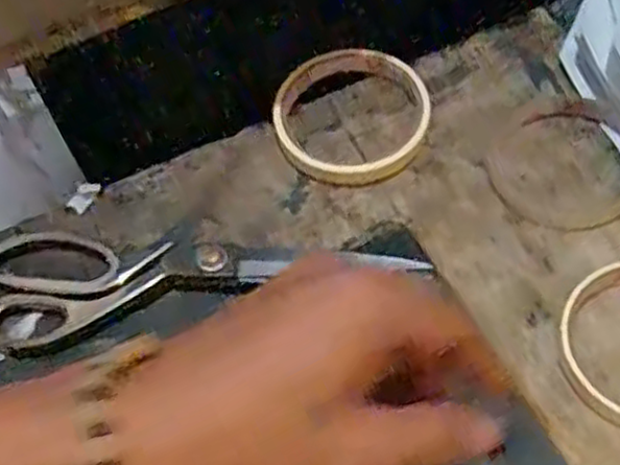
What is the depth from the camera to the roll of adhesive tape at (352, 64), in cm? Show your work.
Edges: (272, 116), (431, 116)
Real span across the view ≈ 9.1 cm
Span in the image = 431 - 272 = 159 px
Focal length ≈ 750 px
Depth = focal length * real span / span in the image = 750 * 9.1 / 159 = 42.9 cm
